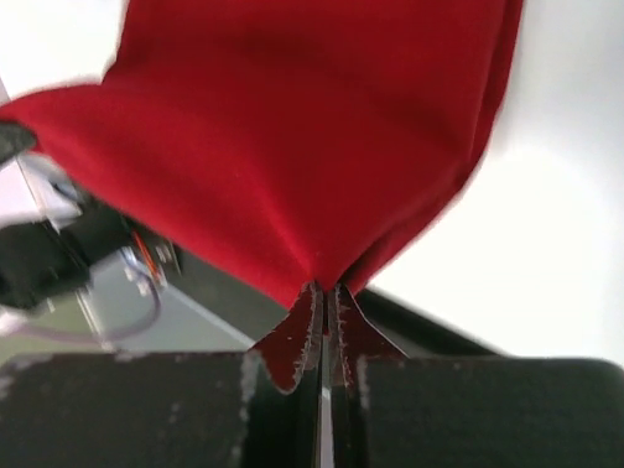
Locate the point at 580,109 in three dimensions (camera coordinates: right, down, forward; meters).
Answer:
(0.122, -0.056, 0.216)

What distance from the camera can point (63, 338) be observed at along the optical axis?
95.1 centimetres

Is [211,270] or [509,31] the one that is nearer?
[509,31]

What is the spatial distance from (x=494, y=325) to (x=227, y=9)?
0.259 meters

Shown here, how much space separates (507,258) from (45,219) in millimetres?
451

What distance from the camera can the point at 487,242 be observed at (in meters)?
0.288

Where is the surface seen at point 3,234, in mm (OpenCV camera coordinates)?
(-300, 1, 484)

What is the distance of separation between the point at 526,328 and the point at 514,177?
103 millimetres

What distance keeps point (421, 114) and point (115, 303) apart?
0.690 m

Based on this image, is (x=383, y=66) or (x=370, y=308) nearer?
(x=383, y=66)

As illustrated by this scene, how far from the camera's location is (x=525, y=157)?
0.245m

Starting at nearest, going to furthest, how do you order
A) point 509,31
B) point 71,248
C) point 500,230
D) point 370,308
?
1. point 509,31
2. point 500,230
3. point 370,308
4. point 71,248

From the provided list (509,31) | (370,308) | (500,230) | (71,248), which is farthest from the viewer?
(71,248)

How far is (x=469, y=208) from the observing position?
0.283 m

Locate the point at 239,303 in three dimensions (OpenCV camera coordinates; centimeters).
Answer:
(-7.3, 7.3, 49.9)

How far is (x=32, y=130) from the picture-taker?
271 mm

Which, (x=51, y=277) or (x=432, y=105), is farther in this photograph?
(x=51, y=277)

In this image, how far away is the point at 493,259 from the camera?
0.291 m

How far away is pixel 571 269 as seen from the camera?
0.261m

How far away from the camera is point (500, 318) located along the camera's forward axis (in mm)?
310

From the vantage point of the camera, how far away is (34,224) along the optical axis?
49.9 cm

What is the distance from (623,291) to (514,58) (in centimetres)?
13.2

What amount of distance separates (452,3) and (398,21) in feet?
0.091
